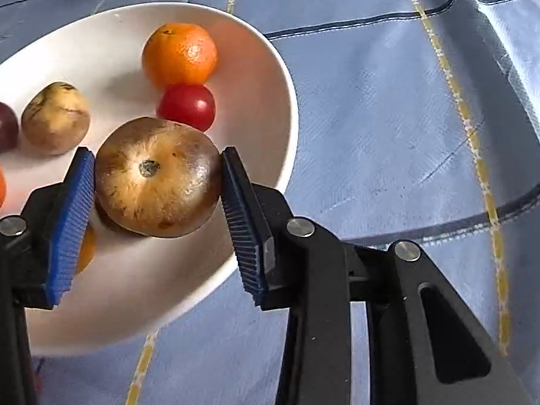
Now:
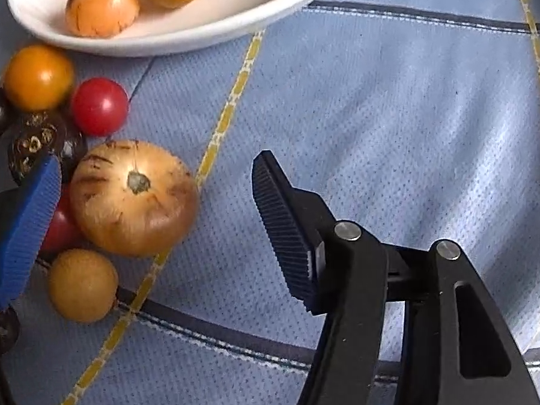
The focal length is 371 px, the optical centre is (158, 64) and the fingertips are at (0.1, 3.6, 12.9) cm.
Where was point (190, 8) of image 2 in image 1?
[79, 284]
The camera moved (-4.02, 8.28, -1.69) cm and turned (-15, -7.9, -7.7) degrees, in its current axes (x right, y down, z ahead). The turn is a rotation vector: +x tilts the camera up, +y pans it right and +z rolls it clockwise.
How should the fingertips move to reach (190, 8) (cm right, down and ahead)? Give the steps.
In image 1: (79, 284)
Lens distortion: too large to triangulate
Estimated depth ≈ 20.4 cm
Right of the camera = (x - centre x) * depth / focal length = (190 - 158) * 20.4 / 371 = 1.8 cm
Down from the camera = (y - centre y) * depth / focal length = (8 - 64) * 20.4 / 371 = -3.1 cm
Offset = (right, down, depth) - fingertips = (1.8, -3.1, 20.4) - (0.1, 3.6, 12.9) = (1.7, -6.7, 7.5) cm
Between the fingers? no
